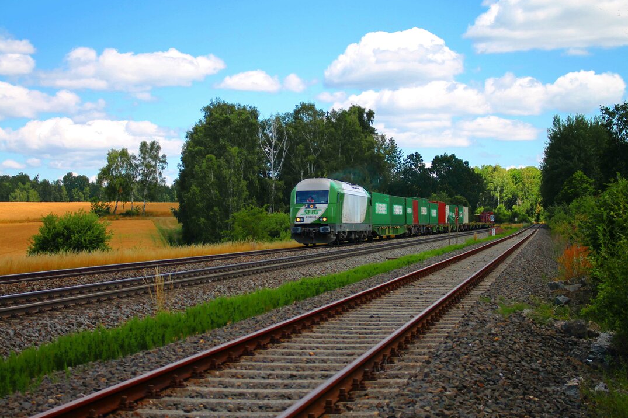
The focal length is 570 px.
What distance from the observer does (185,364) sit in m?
5.81

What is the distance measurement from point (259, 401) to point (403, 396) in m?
1.32

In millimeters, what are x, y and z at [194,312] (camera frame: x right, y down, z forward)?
(-1988, 1721, 9492)

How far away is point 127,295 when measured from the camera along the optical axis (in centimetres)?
1179

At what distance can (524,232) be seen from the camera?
60.7 metres

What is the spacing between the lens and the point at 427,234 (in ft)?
177

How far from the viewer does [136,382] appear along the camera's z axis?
5104mm

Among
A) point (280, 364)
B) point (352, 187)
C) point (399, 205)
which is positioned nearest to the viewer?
point (280, 364)

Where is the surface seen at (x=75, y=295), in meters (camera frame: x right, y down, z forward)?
(-4.90, 1.77, 11.72)

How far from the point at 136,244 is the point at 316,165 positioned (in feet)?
81.1

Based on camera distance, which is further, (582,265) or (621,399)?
(582,265)

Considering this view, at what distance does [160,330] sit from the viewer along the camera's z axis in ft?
26.6

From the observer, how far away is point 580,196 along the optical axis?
42.3m

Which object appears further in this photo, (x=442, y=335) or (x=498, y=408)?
(x=442, y=335)

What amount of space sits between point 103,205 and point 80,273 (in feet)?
195

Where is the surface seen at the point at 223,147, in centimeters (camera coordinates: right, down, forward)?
(-946, -638, 5983)

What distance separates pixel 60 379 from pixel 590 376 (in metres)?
5.84

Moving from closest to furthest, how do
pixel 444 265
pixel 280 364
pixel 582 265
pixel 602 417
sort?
pixel 602 417 → pixel 280 364 → pixel 582 265 → pixel 444 265

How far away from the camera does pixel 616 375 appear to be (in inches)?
258

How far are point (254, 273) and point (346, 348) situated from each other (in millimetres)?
9194

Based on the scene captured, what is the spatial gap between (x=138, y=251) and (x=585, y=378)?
19.1 m

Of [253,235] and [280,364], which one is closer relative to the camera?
[280,364]

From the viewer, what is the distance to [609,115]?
240 ft
